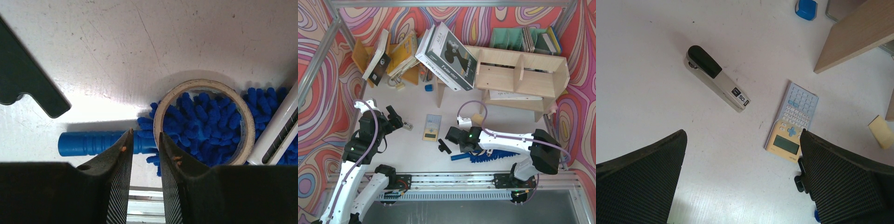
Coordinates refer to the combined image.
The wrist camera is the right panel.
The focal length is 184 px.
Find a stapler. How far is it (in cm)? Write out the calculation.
Position in the image: (717, 78)
Edge pixels: (688, 51), (745, 108)
Size in pixels = √((745 - 688)² + (108 - 51)²) = 81 px
True size ≈ 14.2 cm
Distance from the camera = focal length × true size / size in pixels = 184 × 14.2 / 81 = 32.3 cm
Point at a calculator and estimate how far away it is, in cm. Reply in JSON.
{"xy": [792, 126], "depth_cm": 39.3}
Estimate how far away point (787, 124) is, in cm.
39.1
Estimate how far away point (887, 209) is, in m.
0.063
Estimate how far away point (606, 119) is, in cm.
31.0
